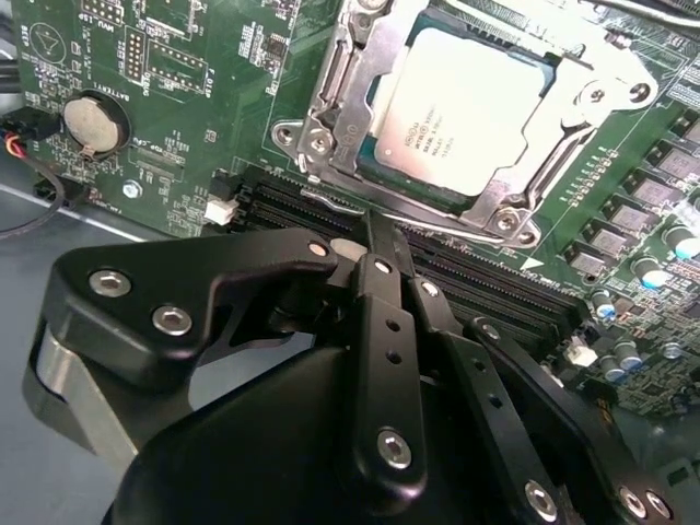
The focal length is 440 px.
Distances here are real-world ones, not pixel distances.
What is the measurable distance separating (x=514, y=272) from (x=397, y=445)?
122 millimetres

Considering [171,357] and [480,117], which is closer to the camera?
[171,357]

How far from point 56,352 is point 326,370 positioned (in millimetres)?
47

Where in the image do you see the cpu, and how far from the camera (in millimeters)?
(459, 115), 131 millimeters

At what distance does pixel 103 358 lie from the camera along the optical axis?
6.9 cm

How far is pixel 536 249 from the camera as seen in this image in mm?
164

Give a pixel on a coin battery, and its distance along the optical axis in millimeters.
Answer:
(97,124), 154 millimeters

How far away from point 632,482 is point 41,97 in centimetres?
21.3

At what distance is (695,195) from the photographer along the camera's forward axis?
5.60 inches

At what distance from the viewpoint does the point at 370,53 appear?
0.414 feet

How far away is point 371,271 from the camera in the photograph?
119mm

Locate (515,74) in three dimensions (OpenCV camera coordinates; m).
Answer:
(0.047, -0.052, 0.122)

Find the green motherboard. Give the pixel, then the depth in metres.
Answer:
[185,67], 0.144 metres

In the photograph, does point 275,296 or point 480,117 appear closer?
point 275,296

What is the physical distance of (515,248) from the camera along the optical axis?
16.5 centimetres

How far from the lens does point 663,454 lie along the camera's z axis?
0.196 meters

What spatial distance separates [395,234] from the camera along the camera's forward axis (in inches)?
5.97

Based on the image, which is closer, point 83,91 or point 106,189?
point 83,91

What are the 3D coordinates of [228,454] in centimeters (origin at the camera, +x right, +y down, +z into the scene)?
(-1.7, 2.8, 6.1)

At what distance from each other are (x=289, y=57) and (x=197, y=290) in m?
0.090
